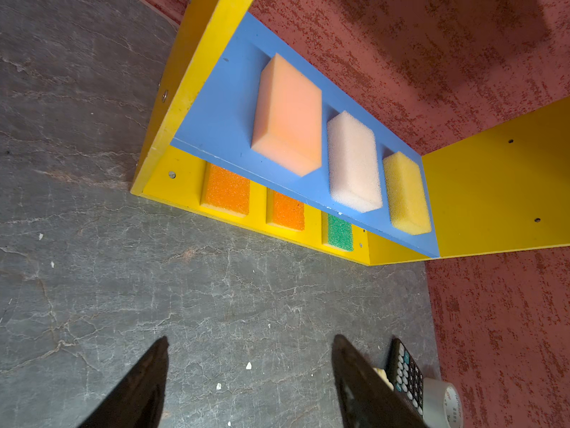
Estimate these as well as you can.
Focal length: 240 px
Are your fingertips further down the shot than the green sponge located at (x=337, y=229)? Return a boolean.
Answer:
True.
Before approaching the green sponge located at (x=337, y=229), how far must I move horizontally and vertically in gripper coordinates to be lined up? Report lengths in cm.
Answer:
It's 17.5 cm to the right and 15.1 cm down.
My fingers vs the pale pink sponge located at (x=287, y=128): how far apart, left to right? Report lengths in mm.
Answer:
Estimate: 39 mm to the right.
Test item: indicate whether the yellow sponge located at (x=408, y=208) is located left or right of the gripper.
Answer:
Right, that's it.
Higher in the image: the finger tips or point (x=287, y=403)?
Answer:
In the image, the finger tips appear higher than point (x=287, y=403).
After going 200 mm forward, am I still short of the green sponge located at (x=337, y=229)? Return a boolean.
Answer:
true
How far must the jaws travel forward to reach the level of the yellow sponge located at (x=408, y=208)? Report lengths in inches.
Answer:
9.9 in or so.
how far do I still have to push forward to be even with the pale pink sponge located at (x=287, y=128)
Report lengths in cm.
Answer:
About 18.0 cm along the axis.
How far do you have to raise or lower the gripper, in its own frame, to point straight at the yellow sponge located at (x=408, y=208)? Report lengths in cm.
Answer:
Move 6.5 cm down.
